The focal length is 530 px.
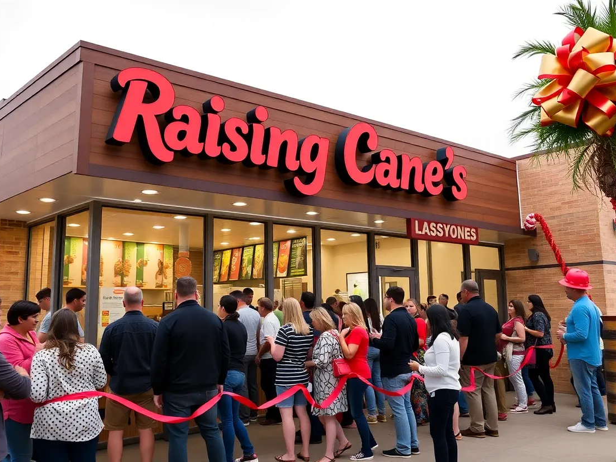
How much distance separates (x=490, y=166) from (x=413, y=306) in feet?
15.9

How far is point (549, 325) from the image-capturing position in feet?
30.6

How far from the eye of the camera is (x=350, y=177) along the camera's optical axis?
8667mm

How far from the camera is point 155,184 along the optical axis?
666cm

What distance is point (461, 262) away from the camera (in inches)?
491

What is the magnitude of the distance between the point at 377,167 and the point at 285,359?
166 inches

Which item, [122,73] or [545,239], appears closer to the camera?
[122,73]

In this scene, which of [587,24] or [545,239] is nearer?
[587,24]

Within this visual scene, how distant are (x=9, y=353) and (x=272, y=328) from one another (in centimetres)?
356

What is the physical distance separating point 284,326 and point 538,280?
8464mm

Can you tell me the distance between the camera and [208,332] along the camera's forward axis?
4.93m

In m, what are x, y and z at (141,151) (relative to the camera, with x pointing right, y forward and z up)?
(-2.05, 6.58, 0.98)

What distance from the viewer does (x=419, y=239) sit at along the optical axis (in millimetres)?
10514

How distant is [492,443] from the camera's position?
277 inches

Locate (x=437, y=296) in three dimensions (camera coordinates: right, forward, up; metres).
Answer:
(2.90, 11.88, -1.47)

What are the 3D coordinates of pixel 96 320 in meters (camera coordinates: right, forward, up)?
(-2.92, 7.37, -1.24)

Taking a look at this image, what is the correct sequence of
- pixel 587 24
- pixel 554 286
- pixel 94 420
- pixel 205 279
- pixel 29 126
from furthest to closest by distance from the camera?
pixel 554 286, pixel 205 279, pixel 29 126, pixel 587 24, pixel 94 420

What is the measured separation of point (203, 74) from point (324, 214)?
3273mm

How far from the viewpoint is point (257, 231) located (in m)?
9.45

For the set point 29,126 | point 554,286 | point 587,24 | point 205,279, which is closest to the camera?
point 587,24

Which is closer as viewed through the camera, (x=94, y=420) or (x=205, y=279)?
(x=94, y=420)

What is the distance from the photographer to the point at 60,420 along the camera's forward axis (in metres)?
4.09

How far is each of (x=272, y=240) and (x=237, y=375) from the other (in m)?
3.50
